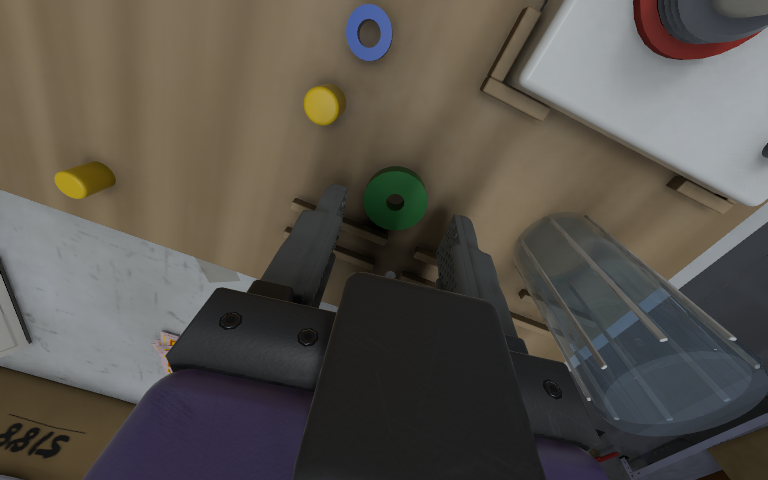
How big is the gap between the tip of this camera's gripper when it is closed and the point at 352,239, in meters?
0.058

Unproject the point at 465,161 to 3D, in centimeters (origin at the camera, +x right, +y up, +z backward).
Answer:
(4.9, 4.7, -17.3)

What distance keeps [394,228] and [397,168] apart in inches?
1.53

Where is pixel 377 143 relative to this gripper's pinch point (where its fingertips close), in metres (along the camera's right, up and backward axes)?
(-0.010, 0.047, -0.013)

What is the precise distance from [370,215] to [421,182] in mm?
38

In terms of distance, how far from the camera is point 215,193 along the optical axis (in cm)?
19.4

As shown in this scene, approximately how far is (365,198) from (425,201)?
0.037 meters

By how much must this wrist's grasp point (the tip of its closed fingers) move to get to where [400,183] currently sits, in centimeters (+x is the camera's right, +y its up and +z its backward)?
(0.4, 2.4, -1.4)

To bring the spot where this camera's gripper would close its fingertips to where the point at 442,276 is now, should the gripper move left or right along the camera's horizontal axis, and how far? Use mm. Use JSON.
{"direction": "right", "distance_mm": 23}

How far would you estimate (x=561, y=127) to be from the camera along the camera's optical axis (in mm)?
160

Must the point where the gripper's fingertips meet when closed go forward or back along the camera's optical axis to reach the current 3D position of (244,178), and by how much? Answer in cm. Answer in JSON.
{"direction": "forward", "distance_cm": 3.0}

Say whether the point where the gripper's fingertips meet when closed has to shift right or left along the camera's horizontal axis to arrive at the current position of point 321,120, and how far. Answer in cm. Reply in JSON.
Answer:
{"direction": "left", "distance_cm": 3.8}

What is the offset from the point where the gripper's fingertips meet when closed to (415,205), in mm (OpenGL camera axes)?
(14, 11, -21)

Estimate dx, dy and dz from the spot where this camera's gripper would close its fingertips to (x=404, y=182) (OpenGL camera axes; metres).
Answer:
(0.006, 0.024, -0.014)

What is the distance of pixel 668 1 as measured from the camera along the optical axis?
0.342 feet

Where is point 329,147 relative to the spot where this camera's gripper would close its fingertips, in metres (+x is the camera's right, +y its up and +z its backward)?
(-0.039, 0.046, -0.016)

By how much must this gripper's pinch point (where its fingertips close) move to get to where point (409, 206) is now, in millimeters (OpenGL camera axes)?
(10, 11, -22)

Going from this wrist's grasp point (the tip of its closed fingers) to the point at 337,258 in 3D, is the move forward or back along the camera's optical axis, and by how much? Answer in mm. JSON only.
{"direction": "forward", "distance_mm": 59}

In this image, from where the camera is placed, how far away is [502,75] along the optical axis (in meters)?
0.141

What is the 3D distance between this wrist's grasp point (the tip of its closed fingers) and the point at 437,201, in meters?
0.044
